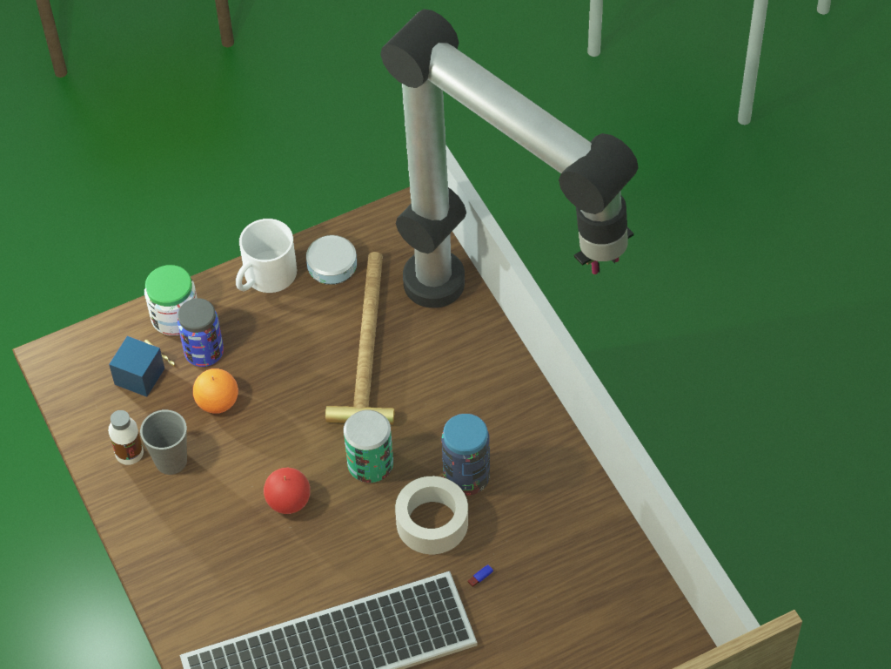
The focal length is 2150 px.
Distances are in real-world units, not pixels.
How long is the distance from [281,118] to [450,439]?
1.594m

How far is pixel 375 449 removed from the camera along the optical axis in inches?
132.76

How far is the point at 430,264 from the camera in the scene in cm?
357.6

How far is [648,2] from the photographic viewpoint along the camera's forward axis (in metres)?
4.920

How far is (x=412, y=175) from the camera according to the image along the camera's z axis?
3399 mm

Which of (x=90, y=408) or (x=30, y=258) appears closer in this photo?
(x=90, y=408)

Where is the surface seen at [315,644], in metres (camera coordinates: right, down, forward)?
(-0.198, 0.471, 3.279)

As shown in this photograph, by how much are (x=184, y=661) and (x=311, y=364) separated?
573mm

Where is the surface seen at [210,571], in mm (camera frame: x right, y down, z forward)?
(-369, 370, 3373)

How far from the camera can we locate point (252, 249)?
369.3cm

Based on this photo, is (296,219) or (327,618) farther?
(296,219)

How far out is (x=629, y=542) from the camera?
11.107 feet

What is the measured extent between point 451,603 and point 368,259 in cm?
67.1

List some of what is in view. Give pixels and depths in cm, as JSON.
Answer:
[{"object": "jar", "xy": [200, 332], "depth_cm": 350.8}, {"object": "plug", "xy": [480, 575], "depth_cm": 334.8}]

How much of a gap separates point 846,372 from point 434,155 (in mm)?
1340

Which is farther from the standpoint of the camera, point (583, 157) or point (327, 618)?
point (327, 618)

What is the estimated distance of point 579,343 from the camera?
14.423ft

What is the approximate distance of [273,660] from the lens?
10.713ft
